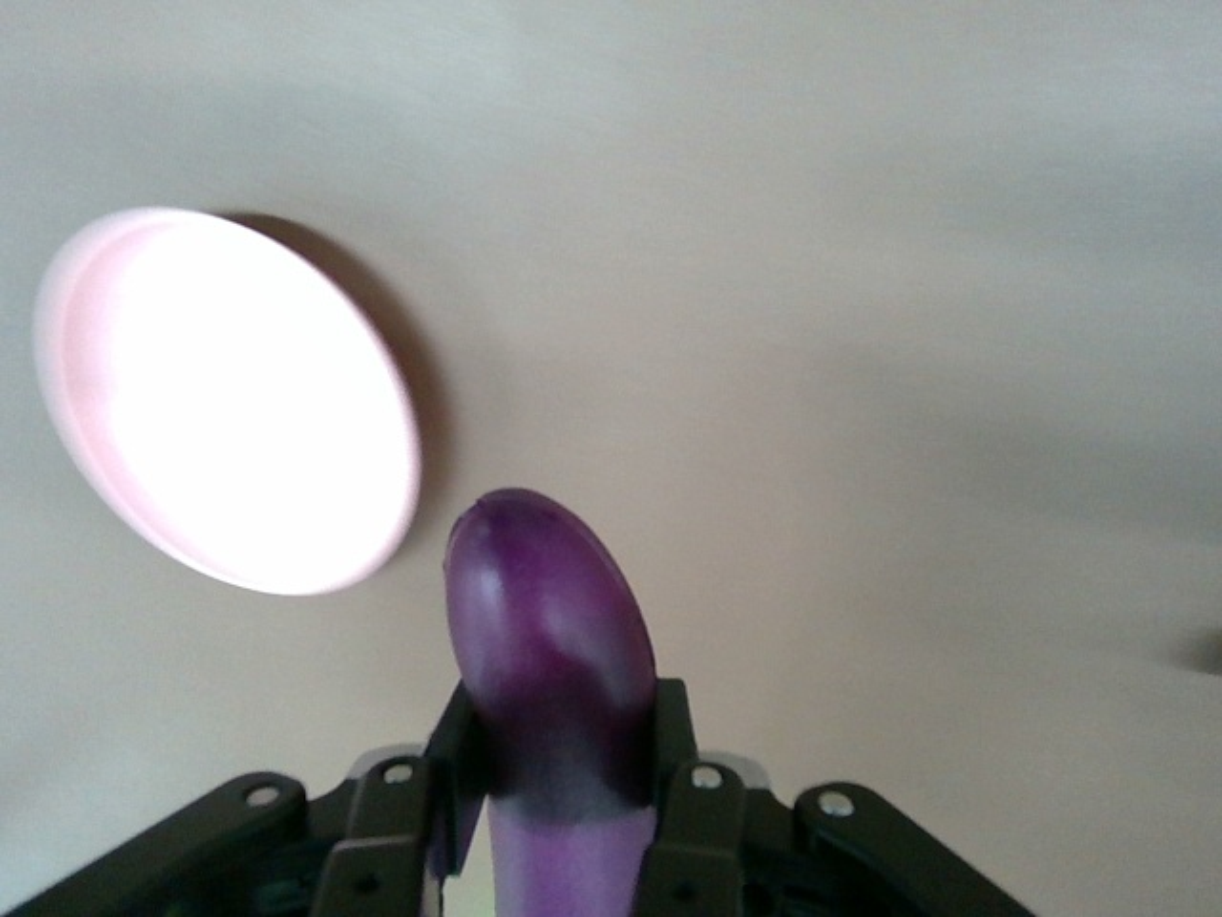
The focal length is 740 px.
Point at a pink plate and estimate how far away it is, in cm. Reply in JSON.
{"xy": [222, 404], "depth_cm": 37.5}
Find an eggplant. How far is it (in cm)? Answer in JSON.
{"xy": [550, 667], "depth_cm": 12.3}
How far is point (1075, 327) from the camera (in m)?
0.29
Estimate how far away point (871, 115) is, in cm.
27.1
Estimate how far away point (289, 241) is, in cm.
34.0
